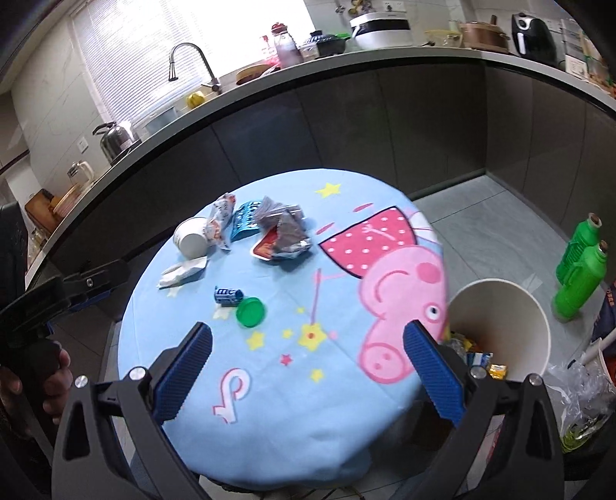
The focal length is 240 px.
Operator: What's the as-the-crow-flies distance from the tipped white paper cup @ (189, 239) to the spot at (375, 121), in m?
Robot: Straight line: 0.860m.
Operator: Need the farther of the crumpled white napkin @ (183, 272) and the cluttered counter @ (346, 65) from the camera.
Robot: The farther one is the cluttered counter.
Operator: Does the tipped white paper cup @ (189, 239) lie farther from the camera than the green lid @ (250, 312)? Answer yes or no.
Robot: yes
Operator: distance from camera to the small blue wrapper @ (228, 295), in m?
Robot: Its depth is about 0.286m.
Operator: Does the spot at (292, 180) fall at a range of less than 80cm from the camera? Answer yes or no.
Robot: yes
